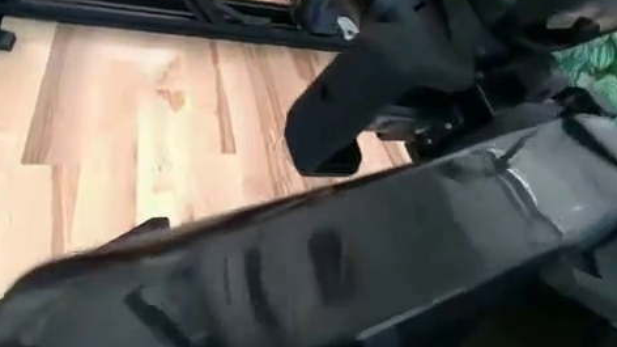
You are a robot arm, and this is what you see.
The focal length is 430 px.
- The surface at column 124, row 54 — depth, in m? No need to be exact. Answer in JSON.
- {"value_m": 0.44}
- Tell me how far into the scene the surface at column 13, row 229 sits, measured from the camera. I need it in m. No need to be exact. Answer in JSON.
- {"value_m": 0.27}
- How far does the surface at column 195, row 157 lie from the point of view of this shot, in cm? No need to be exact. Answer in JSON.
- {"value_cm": 37}
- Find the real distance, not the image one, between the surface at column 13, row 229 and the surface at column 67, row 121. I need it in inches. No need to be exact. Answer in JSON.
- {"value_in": 5}
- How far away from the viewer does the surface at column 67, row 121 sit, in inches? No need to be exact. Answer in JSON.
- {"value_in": 14}
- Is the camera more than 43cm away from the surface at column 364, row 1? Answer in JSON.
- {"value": false}
